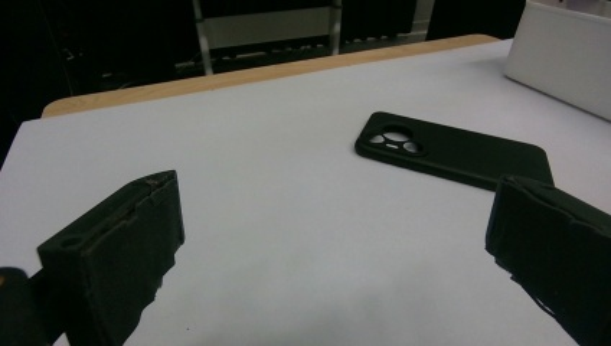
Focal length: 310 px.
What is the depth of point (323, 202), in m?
0.242
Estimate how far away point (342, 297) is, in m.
0.182
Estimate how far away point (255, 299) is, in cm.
18.1
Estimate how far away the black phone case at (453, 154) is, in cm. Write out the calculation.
True size: about 16.3 cm
Edge pixels: (360, 134), (551, 176)
Apparent size = sqrt((551 - 360)^2 + (176 - 134)^2) = 196 px
Depth = focal length * true size / apparent size = 310 * 16.3 / 196 = 25.8 cm
